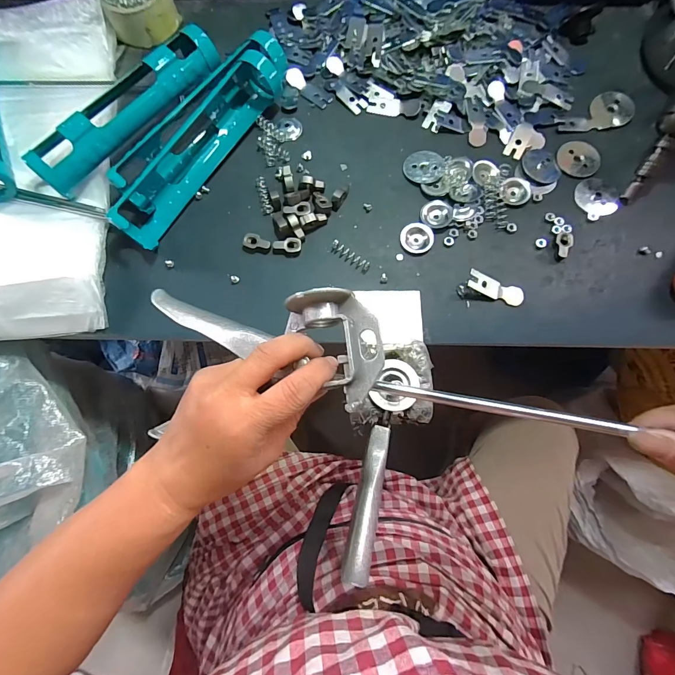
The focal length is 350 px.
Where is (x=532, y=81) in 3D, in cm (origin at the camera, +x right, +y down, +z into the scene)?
(23.8, -31.4, 43.1)

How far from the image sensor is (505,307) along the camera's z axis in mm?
374

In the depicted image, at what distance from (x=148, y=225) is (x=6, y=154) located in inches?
6.80

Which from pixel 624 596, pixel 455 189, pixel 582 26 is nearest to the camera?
pixel 455 189

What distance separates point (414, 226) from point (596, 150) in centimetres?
23.6

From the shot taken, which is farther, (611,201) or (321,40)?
(321,40)

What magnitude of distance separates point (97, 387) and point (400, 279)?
52.9 centimetres

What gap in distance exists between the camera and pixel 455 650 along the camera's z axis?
24.2cm

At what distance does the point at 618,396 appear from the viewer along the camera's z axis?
771mm

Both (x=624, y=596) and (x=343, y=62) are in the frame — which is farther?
(x=624, y=596)

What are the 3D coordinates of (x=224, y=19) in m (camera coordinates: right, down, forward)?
(-0.153, -0.428, 0.457)

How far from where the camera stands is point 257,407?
199 millimetres

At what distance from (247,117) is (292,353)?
351 millimetres

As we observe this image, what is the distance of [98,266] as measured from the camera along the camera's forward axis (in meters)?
0.366

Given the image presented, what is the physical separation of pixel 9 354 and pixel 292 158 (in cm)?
40.0

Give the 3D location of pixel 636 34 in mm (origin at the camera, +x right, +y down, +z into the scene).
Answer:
(387, -395, 459)

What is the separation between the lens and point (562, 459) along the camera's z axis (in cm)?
46.3

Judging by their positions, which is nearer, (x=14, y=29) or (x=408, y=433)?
(x=14, y=29)

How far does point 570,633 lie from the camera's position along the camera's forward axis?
834 millimetres

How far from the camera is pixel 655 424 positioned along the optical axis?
198 mm

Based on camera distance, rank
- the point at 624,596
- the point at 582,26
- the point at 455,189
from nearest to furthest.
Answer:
the point at 455,189 → the point at 582,26 → the point at 624,596

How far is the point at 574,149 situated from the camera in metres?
0.415

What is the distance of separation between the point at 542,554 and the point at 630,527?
1.303ft
